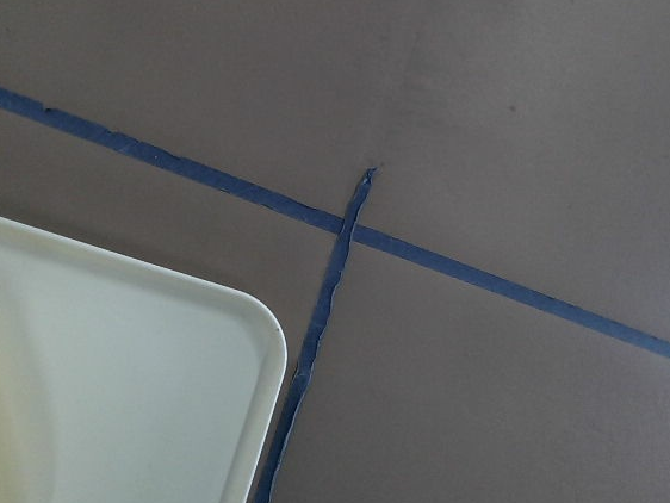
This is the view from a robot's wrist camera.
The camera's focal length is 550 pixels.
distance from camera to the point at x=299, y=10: 32.0 centimetres.
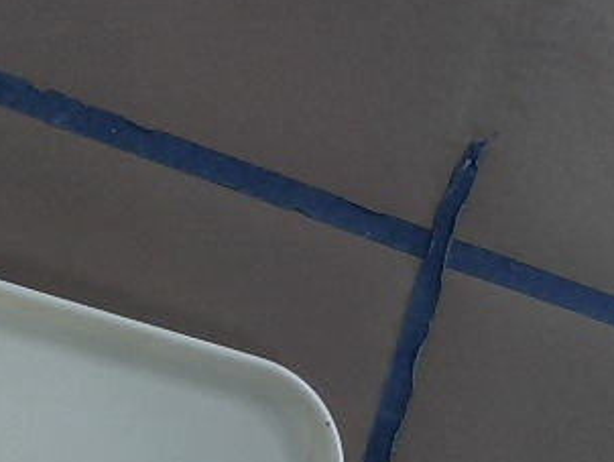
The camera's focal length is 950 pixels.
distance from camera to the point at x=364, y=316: 30.1 centimetres.
